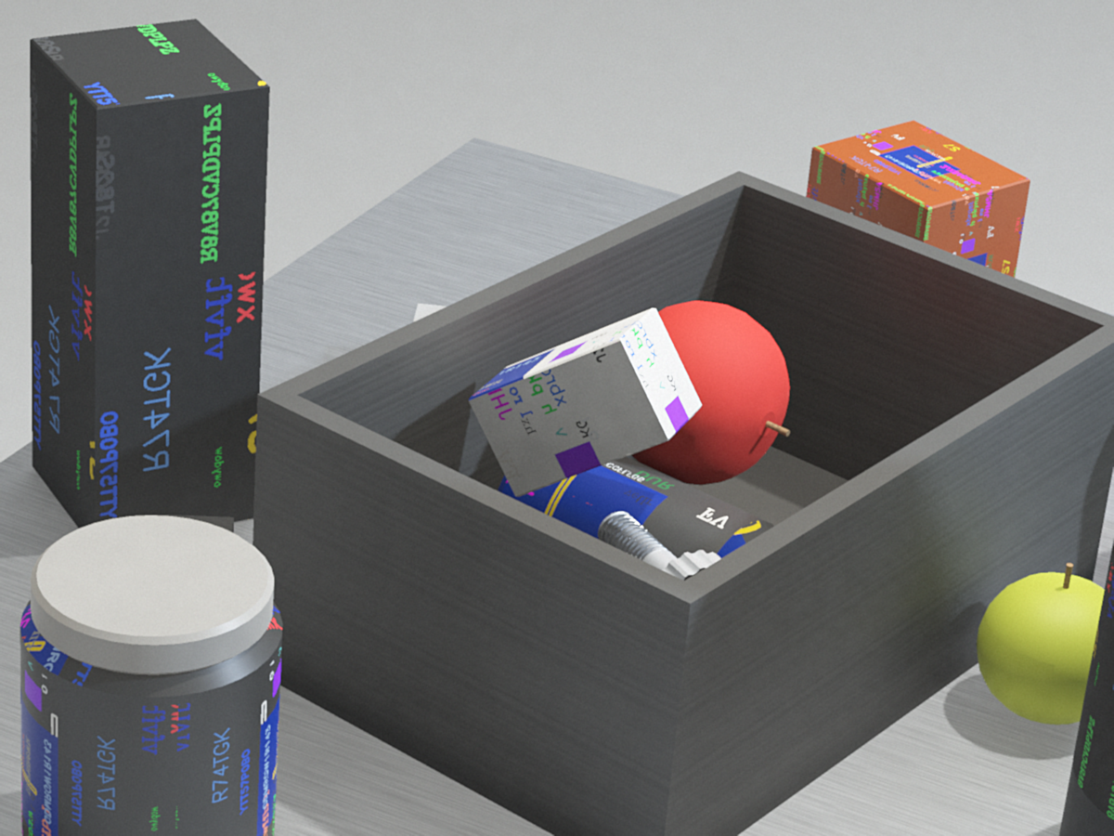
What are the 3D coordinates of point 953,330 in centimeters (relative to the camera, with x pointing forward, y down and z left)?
(130.6, -3.6, -16.5)

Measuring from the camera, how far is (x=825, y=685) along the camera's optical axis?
1.151m

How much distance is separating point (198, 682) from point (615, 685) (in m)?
0.148

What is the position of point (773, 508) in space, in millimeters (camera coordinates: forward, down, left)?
(1344, 39, -93)

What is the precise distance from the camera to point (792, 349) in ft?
4.481

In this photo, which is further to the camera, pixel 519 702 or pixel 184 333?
pixel 184 333

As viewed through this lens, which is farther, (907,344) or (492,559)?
(907,344)

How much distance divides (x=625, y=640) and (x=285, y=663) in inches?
6.95

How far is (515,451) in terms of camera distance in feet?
3.956

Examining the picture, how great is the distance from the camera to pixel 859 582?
114.3 centimetres

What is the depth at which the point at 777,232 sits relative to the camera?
134.9 cm

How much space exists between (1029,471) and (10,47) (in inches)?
100.59

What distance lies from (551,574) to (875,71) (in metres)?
2.725

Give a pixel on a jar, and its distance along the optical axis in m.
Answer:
[149,684], 1.028 m

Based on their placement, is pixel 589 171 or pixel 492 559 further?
pixel 589 171

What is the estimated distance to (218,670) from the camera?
103.7cm

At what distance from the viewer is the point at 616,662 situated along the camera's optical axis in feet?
3.544

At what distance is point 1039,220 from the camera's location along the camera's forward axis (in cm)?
339.9
